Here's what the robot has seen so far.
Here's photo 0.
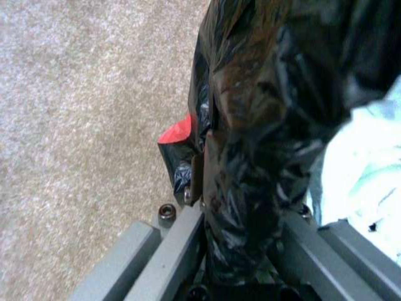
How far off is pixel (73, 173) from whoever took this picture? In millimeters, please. about 261 millimeters
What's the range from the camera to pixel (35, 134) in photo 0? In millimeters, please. about 265 millimeters
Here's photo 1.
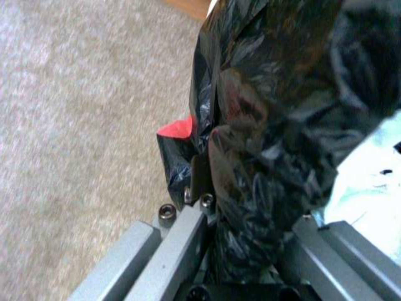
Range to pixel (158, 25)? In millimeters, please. about 400 millimeters
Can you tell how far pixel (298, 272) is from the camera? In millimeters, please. about 77 millimeters
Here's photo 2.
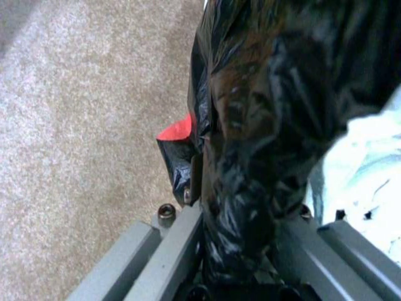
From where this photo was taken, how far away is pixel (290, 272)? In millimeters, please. about 92 millimeters
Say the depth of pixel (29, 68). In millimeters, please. about 346 millimeters
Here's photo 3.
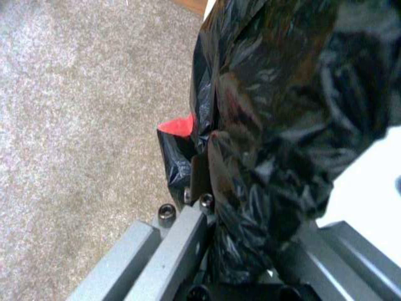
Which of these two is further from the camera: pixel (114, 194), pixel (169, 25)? pixel (169, 25)
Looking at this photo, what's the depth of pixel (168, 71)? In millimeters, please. about 382 millimeters
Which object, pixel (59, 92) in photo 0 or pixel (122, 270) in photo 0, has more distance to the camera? pixel (59, 92) in photo 0
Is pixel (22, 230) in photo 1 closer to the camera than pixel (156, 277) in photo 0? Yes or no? no
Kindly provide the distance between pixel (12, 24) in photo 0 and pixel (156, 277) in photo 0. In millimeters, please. about 388 millimeters
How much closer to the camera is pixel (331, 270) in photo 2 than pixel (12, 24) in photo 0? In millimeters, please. 220 millimeters
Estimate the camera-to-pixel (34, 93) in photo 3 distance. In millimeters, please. about 350 millimeters
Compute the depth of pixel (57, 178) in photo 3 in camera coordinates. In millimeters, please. about 318 millimeters
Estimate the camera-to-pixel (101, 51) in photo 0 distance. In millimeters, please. about 308 millimeters
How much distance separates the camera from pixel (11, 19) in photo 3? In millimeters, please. about 385 millimeters
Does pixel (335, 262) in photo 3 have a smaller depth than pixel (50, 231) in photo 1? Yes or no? yes
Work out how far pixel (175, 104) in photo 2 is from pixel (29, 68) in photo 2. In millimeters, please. about 259 millimeters
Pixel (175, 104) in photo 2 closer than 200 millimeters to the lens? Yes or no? no
